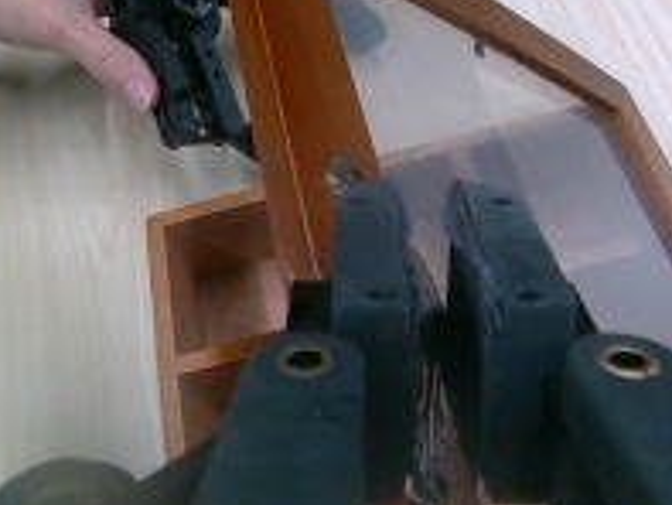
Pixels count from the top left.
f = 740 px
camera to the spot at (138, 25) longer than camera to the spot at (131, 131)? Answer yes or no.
no
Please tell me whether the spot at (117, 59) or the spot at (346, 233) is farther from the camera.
spot at (117, 59)
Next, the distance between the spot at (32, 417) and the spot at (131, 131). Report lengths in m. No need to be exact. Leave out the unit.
0.15
